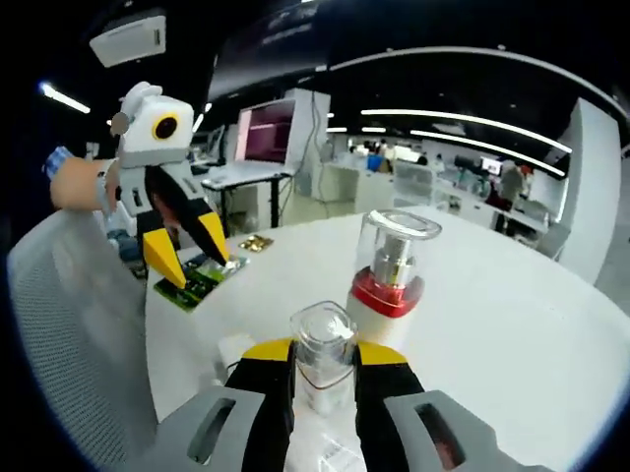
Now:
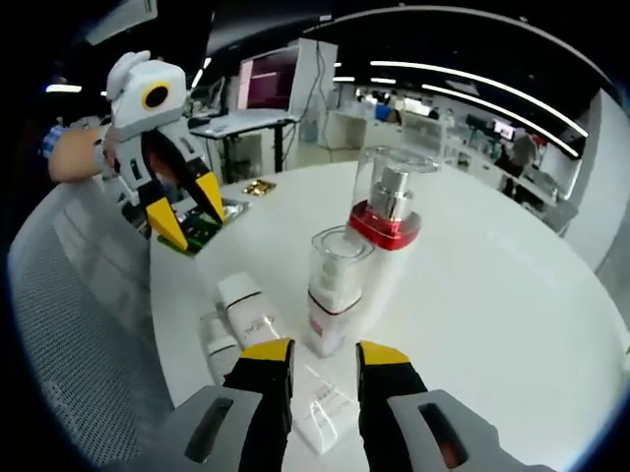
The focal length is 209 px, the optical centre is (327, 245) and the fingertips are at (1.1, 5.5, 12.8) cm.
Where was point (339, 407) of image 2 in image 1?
[347, 464]
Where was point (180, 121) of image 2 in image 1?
[183, 163]
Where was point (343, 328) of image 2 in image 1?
[336, 396]
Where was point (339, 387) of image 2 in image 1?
[347, 447]
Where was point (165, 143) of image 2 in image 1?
[169, 180]
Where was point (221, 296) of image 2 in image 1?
[221, 355]
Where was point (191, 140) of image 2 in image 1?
[194, 181]
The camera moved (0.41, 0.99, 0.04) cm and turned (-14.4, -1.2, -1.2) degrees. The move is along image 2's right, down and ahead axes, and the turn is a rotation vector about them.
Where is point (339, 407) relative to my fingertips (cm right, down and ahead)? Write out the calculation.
In image 1: (347, 464)
Lens distortion: too large to triangulate
Estimated depth ≈ 13.4 cm
Right of the camera ≈ 0.9 cm
Down from the camera ≈ 13.4 cm
From the fingertips = (right, down, depth) - fingertips = (0.9, 13.4, 13.4) - (1.1, 5.5, 12.8) = (-0.2, 7.9, 0.6) cm
Between the fingers? no
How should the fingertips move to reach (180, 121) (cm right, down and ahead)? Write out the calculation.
In image 1: (183, 163)
Lens distortion: too large to triangulate
Estimated depth ≈ 14.7 cm
Right of the camera ≈ -15.2 cm
Down from the camera ≈ -12.9 cm
From the fingertips = (right, down, depth) - fingertips = (-15.2, -12.9, 14.7) - (1.1, 5.5, 12.8) = (-16.3, -18.4, 1.9) cm
Between the fingers? no
